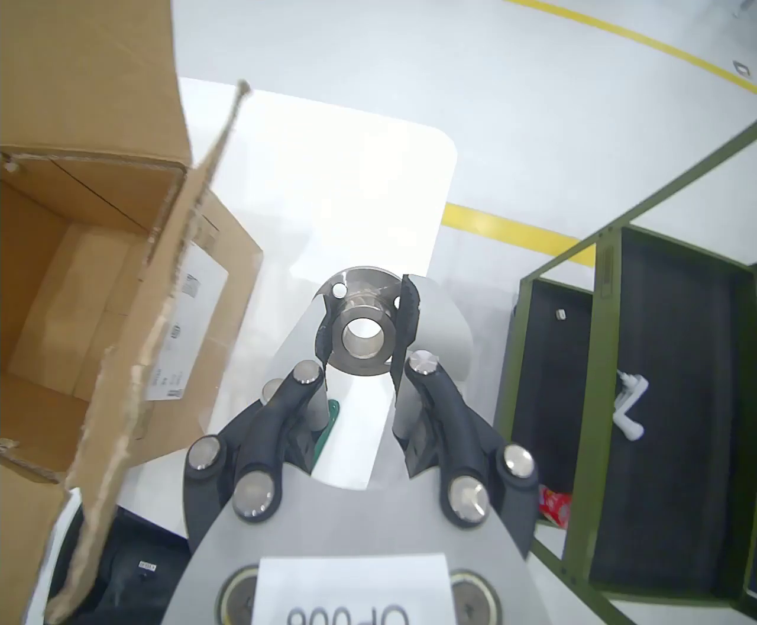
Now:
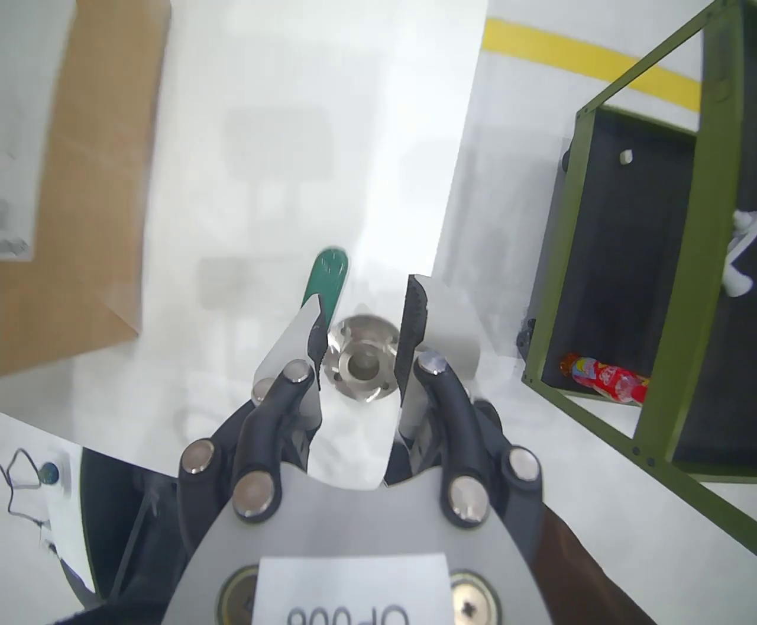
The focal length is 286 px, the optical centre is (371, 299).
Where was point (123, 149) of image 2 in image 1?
[228, 336]
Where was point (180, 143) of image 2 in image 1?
[255, 329]
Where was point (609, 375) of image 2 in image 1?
[553, 502]
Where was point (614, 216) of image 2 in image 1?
[554, 360]
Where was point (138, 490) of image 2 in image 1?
[104, 580]
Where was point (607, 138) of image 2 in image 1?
[544, 300]
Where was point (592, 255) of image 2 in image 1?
[538, 391]
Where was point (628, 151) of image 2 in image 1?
[561, 310]
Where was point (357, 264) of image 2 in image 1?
[344, 410]
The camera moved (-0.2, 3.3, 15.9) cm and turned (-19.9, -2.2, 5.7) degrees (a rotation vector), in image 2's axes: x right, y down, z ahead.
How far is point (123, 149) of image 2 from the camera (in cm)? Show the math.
Match in image 1: (228, 336)
Lens distortion: too large to triangulate
Estimated depth: about 15.5 cm
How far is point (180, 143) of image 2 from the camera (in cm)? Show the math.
Match in image 1: (255, 329)
Lens distortion: too large to triangulate
Estimated depth: about 18.1 cm
